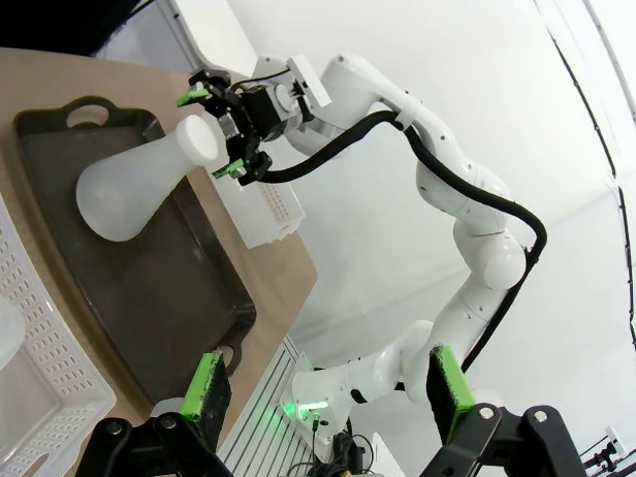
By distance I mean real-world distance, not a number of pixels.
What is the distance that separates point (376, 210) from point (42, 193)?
1360mm

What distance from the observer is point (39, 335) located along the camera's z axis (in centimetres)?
24.1

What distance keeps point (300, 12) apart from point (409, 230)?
100.1 cm

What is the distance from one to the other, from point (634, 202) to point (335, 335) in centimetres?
161.6

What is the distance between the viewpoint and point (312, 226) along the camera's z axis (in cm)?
164.0

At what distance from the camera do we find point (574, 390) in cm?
161.2

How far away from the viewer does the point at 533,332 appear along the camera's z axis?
155.6 cm

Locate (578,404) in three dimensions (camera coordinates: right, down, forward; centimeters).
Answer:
(150.6, 94.5, 163.5)

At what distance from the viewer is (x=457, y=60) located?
123.7 cm

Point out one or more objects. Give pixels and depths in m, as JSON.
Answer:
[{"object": "flask", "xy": [140, 178], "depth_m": 0.352}]

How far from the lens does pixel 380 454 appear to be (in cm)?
129.5

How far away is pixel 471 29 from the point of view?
1181mm

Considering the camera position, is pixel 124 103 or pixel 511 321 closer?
pixel 124 103

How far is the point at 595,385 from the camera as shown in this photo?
1575 millimetres

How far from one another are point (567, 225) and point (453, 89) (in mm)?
760

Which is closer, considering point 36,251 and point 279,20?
point 36,251

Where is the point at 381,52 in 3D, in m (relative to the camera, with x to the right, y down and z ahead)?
(0.239, -0.700, 1.278)

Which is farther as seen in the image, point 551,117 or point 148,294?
point 551,117
